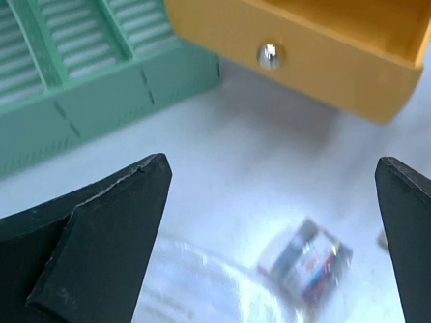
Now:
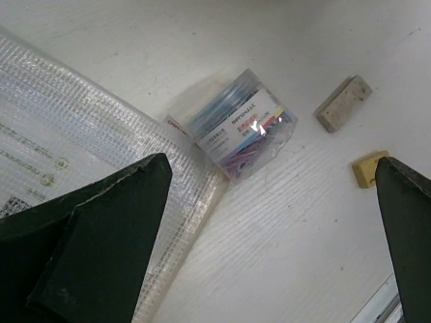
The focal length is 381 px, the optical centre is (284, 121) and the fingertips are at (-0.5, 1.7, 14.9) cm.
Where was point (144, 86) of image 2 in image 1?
[239, 246]
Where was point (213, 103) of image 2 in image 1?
[286, 250]
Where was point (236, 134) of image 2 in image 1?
[305, 272]
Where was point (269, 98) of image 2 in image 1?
[326, 237]
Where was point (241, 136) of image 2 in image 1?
[309, 273]
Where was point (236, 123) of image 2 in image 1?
[304, 263]
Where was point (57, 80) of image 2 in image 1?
[183, 253]
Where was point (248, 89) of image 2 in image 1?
[310, 233]
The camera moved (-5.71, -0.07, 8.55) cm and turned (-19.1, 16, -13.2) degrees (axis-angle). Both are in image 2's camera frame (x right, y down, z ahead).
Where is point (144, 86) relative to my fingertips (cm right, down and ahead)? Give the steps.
In image 1: (239, 246)
Lens distortion: small
Corrected for the turn = (239, 246) rotated by (19.1, -16, 13.2) degrees = (115, 93)
Parallax in x = 115 − 144 = -29 px
Pixels from centre = 115 − 284 = -169 px
Depth = (focal length × move right − pixels from centre × move ahead) / parallax = (381 × (-5.71) − (-169) × 8.55) / (-29) = (-2175.51 − (-1444.95)) / (-29) = -730.56 / (-29) = 25.2 cm
Right of the camera = (x − centre x) × depth / focal length = (144 − 284) × 25.2 / 381 = -9.3 cm
Down from the camera = (y − centre y) × depth / focal length = (86 − 121) × 25.2 / 381 = -2.3 cm
From the fingertips = (right, down, depth) − fingertips = (-9.3, -2.3, 25.2) − (-0.5, 1.7, 14.9) = (-8.8, -4.0, 10.3) cm
Between the fingers? no
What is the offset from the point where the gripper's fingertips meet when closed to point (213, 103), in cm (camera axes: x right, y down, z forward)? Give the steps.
In image 1: (286, 250)
Lens distortion: small
Corrected for the turn = (286, 250) rotated by (19.1, -16, 13.2) degrees = (164, 106)
Parallax in x = 164 − 213 = -49 px
Pixels from centre = 164 − 284 = -120 px
Depth = (focal length × move right − pixels from centre × move ahead) / parallax = (381 × (-5.71) − (-120) × 8.55) / (-49) = (-2175.51 − (-1026)) / (-49) = -1149.51 / (-49) = 23.5 cm
Right of the camera = (x − centre x) × depth / focal length = (213 − 284) × 23.5 / 381 = -4.4 cm
Down from the camera = (y − centre y) × depth / focal length = (103 − 121) × 23.5 / 381 = -1.1 cm
From the fingertips = (right, down, depth) − fingertips = (-4.4, -1.1, 23.5) − (-0.5, 1.7, 14.9) = (-3.9, -2.8, 8.6) cm
Between the fingers? no
